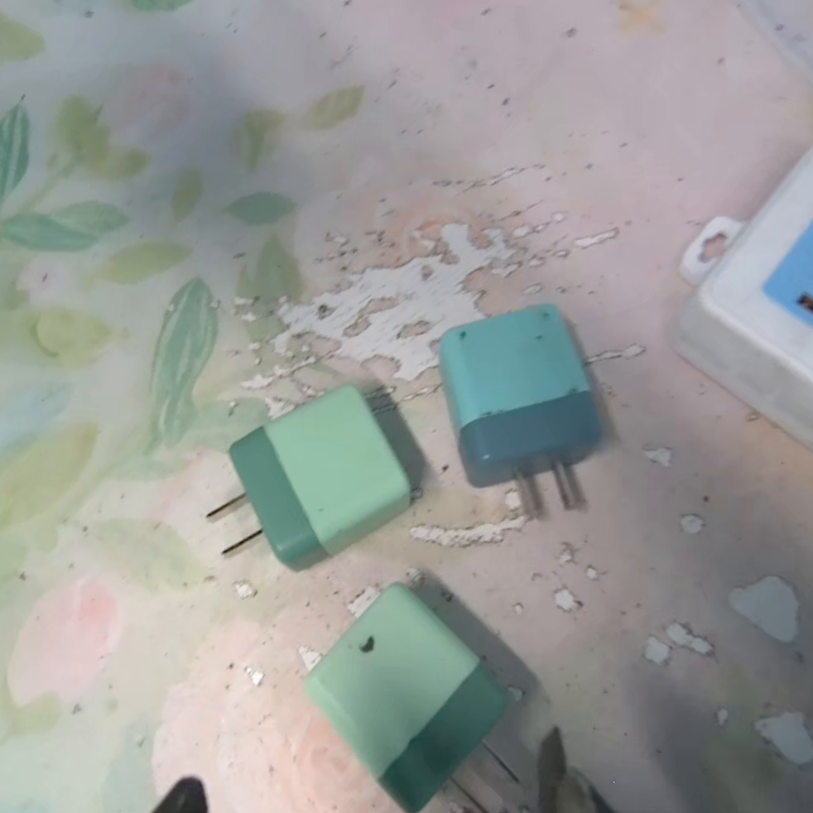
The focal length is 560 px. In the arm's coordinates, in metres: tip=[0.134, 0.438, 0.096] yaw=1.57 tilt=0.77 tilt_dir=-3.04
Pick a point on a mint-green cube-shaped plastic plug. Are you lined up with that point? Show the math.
Mint-green cube-shaped plastic plug: pixel (403, 690)
Spot straight below the gripper: (384, 754)
Gap right in the picture ≈ 0.005 m
Gap up in the picture ≈ 0.015 m
Picture right, in the arm's axes = (cos(yaw), sin(yaw)) = (cos(1.57), sin(1.57)) = (0.001, 1.000)
Picture up, in the arm's axes = (-sin(yaw), cos(yaw)) = (-1.000, 0.001)
Move = gap right × picture right + gap up × picture up = 0.005 × (0.001, 1.000) + 0.015 × (-1.000, 0.001) = (-0.015, 0.005) m
New position = tip + move = (0.134, 0.438) + (-0.015, 0.005) = (0.119, 0.443) m
Distance to move = √((-0.015)² + 0.005²) = 0.016 m
Lined up (within 0.02 m)? 0.016 < 0.02, so yes
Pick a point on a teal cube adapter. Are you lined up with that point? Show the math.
Teal cube adapter: pixel (326, 483)
Spot straight below the gripper: (384, 754)
Gap right in the picture ≈ -0.017 m
Gap up in the picture ≈ 0.070 m
Picture right, in the arm's axes = (cos(yaw), sin(yaw)) = (cos(1.57), sin(1.57)) = (0.001, 1.000)
Picture up, in the arm's axes = (-sin(yaw), cos(yaw)) = (-1.000, 0.001)
Move = gap right × picture right + gap up × picture up = -0.017 × (0.001, 1.000) + 0.070 × (-1.000, 0.001) = (-0.070, -0.017) m
New position = tip + move = (0.134, 0.438) + (-0.070, -0.017) = (0.064, 0.421) m
Distance to move = √((-0.070)² + (-0.017)²) = 0.072 m
Lined up (within 0.02 m)? 0.072 ≥ 0.02, so no
